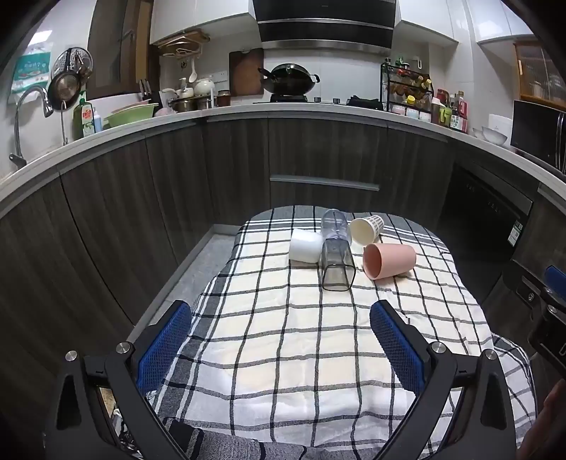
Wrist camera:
How much deeper does pixel (x=187, y=292) sit in the image than the white cup at (x=305, y=245)?
Answer: around 59.1 cm
At which pixel can you see the pink cup, and how far away, in cm?
Answer: (x=389, y=261), 38.4 cm
Depth reading at the wok?
Answer: around 95.8 cm
Where in the image do you see the patterned paper cup, and how far from the camera (in cm)?
Answer: (x=366, y=229), 49.1 cm
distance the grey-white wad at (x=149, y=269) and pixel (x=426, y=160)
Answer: The camera can't see the grey-white wad from here.
